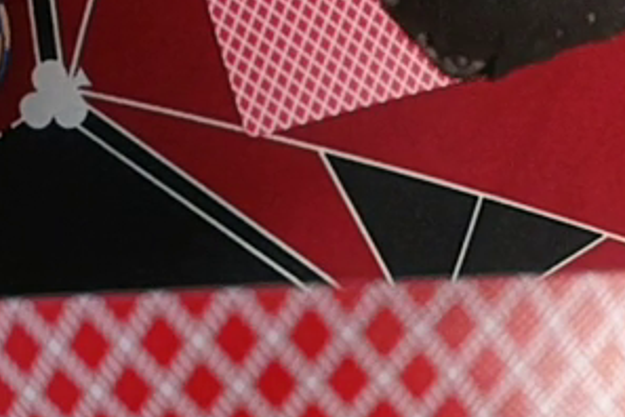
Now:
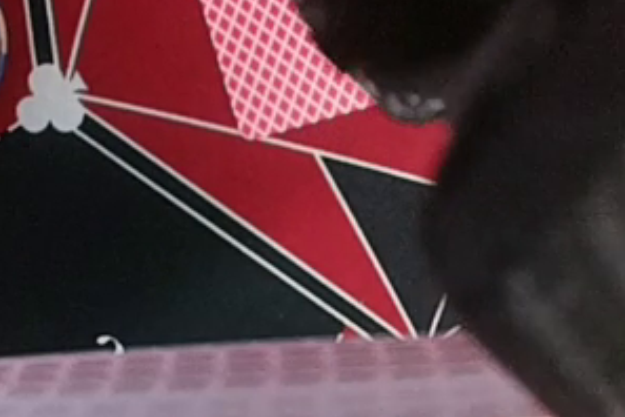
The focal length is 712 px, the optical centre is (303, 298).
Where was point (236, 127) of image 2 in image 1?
[241, 124]
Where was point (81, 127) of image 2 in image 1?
[84, 123]
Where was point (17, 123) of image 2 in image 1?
[20, 119]
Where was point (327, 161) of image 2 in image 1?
[331, 158]
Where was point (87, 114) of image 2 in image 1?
[90, 111]
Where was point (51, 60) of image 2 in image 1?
[55, 56]
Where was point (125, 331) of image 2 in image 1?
hidden
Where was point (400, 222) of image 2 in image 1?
[404, 219]
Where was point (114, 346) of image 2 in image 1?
hidden
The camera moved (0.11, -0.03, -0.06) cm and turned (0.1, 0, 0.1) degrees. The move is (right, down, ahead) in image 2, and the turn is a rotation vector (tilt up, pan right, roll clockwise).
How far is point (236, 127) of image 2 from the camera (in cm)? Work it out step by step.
In image 1: (241, 124)
Lens distortion: small
Corrected for the turn = (241, 124) rotated by (-0.1, 0, -0.1) degrees = (241, 125)
Disparity in x = 241 - 236 = 5 px, too small to triangulate
Depth by eye ~ 16.0 cm
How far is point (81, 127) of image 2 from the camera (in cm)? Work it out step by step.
In image 1: (84, 123)
Lens distortion: too large to triangulate
Depth by eye ~ 15.4 cm
